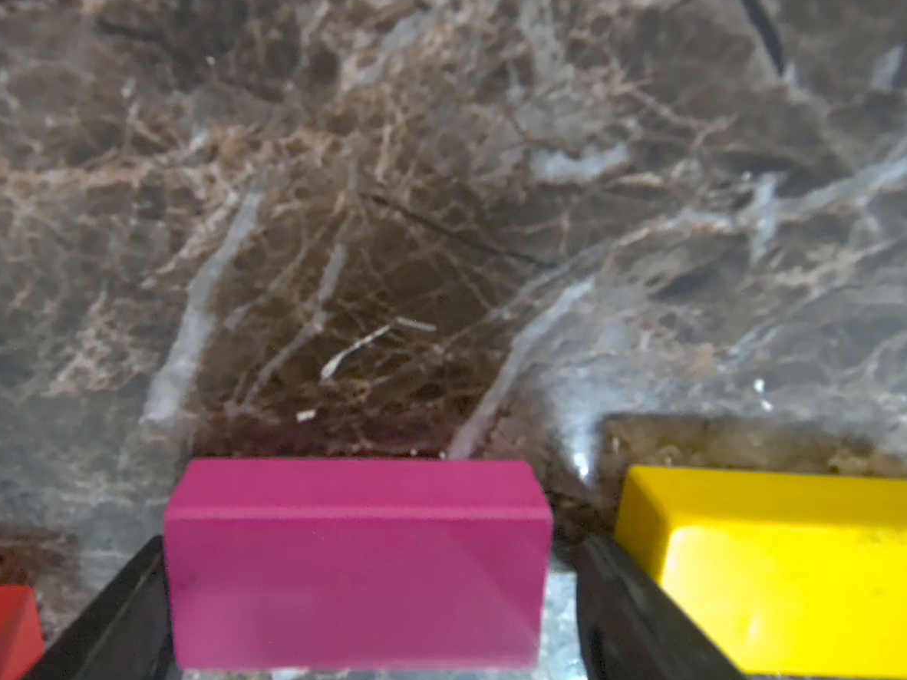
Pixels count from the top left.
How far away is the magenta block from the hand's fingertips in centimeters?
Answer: approx. 1.9 centimeters
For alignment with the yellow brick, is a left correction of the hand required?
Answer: no
